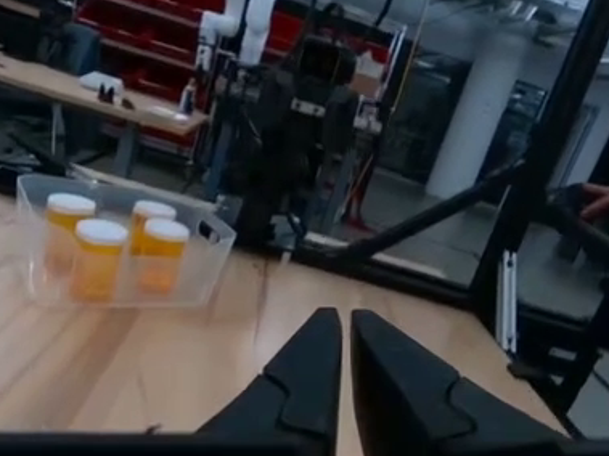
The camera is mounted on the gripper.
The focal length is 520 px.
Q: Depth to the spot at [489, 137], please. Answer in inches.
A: 188.6 inches
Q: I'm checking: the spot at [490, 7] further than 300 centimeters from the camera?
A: Yes
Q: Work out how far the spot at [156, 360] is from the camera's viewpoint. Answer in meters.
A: 0.427 meters
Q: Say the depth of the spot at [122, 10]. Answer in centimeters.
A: 389.8 centimeters
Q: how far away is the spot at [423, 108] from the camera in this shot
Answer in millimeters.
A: 4805 millimeters
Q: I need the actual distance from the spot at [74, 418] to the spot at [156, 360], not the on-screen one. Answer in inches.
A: 3.9 inches
